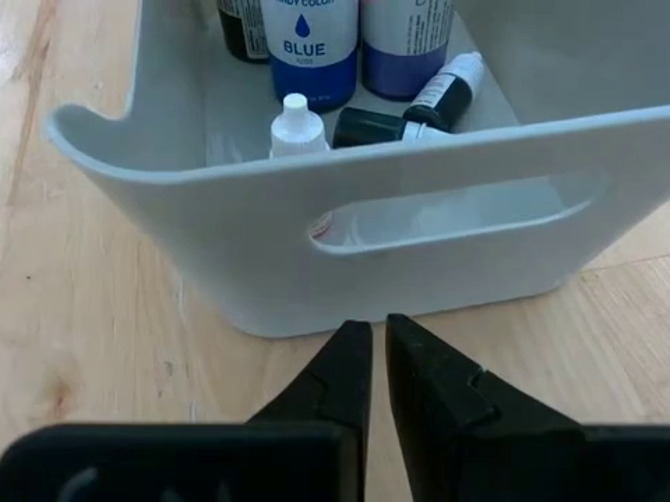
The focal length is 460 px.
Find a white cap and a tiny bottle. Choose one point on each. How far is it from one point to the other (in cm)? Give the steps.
White cap: pixel (464, 67), depth ≈ 17.3 cm
Tiny bottle: pixel (438, 106), depth ≈ 16.2 cm
Gap across the image ≈ 2.2 cm
Depth gap = 17.3 - 16.2 = 1.1 cm
Straight-line distance = sqrt(gap across the image^2 + depth gap^2) = sqrt(2.2^2 + 1.1^2) = 2.5 cm
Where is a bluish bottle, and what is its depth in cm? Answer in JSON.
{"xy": [311, 28], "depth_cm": 15.3}
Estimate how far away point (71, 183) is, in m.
0.172
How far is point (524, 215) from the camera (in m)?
0.154
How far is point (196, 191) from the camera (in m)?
0.068
